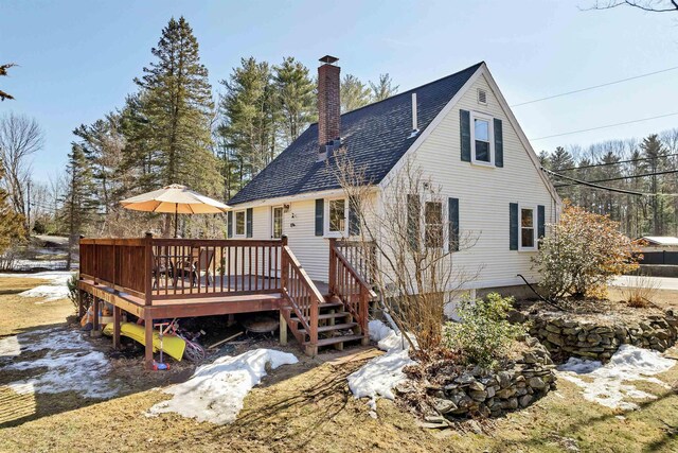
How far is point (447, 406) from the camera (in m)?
4.652
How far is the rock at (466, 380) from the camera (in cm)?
497.3
